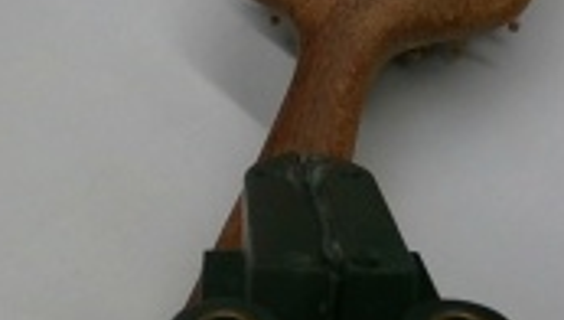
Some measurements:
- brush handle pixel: (337, 86)
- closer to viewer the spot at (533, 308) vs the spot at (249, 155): the spot at (533, 308)
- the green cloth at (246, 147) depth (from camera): can't see any green cloth
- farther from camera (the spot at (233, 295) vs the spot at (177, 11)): the spot at (177, 11)
